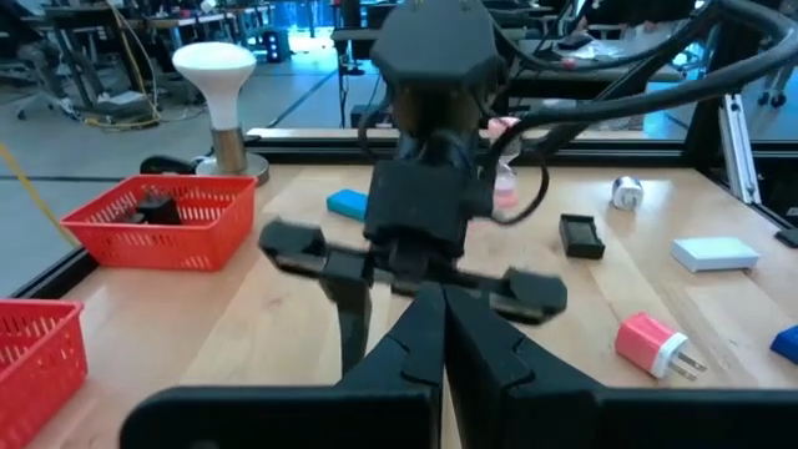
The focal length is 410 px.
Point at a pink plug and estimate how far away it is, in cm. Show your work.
Location: (650, 343)
Edge pixels: (649, 372), (672, 331)
Size in pixels = √((672 − 649)² + (372 − 331)²) = 47 px
Actual size ≈ 3.2 cm
Distance = focal length × actual size / size in pixels = 410 × 3.2 / 47 = 27.9 cm
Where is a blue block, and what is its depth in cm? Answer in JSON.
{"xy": [347, 201], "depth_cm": 47.8}
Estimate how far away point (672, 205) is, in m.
0.49
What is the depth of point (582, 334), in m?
0.31
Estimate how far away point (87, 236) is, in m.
0.37
